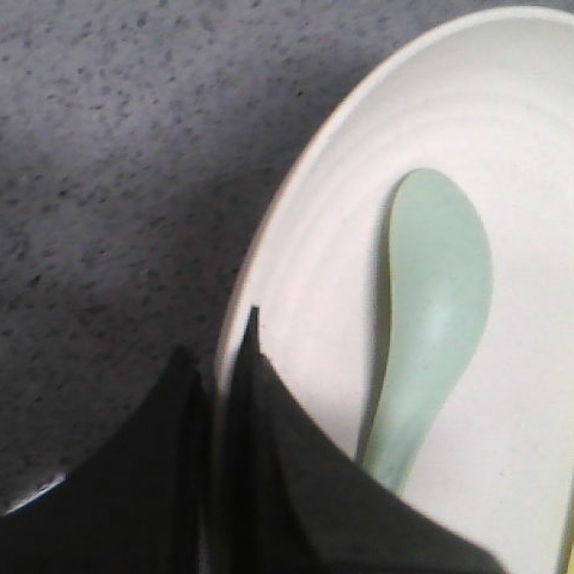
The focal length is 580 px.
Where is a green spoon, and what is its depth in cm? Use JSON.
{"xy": [438, 242], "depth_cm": 17.8}
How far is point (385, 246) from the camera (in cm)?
17.2
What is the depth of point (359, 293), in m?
0.168
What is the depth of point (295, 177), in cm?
12.7
